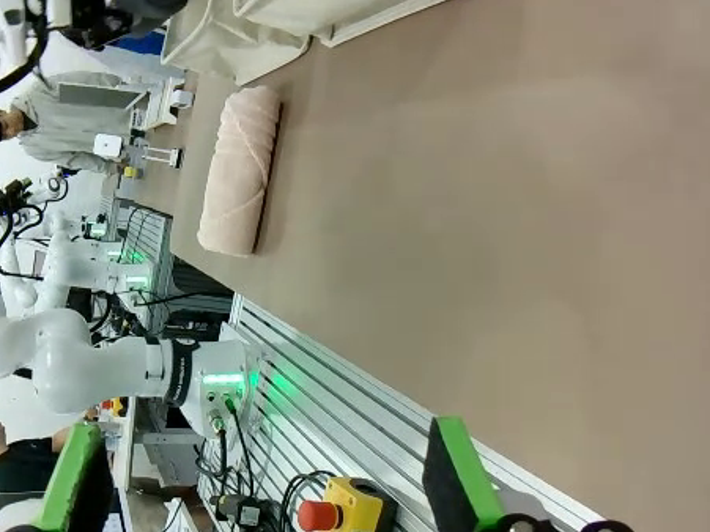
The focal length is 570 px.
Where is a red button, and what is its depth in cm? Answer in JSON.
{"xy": [318, 515], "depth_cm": 62.1}
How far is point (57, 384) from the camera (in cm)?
88.9
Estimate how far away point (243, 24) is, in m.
0.622
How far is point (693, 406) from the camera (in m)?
0.214
